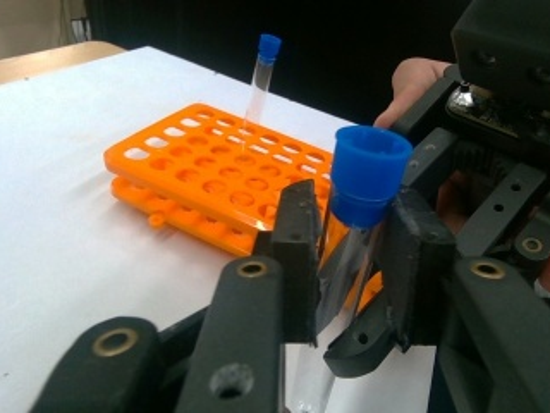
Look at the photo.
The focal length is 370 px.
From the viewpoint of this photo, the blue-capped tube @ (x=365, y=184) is three inches away.
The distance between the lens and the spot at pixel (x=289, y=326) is three inches.
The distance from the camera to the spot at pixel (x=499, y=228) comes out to four inches.
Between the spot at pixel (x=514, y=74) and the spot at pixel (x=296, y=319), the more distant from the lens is the spot at pixel (x=514, y=74).
